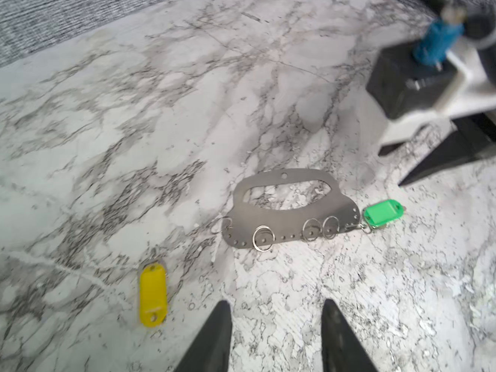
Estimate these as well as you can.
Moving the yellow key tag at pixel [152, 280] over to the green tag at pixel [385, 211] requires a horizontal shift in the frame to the right.
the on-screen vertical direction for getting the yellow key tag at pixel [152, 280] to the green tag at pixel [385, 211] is up
